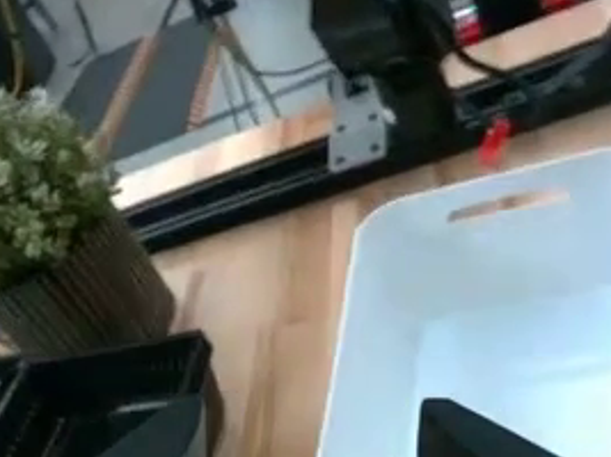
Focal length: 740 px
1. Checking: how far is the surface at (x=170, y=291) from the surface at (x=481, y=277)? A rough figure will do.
Around 304 mm.
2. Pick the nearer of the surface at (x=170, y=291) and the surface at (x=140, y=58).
The surface at (x=170, y=291).
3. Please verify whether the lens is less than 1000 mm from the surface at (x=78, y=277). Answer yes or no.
Yes.
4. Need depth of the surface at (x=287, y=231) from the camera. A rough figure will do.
Around 637 mm.
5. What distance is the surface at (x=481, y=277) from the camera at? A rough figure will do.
Around 404 mm.
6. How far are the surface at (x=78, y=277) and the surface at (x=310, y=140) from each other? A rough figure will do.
Around 274 mm.
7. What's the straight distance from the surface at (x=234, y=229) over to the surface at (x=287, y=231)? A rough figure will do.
Around 62 mm.
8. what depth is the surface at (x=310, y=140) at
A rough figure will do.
Around 706 mm.
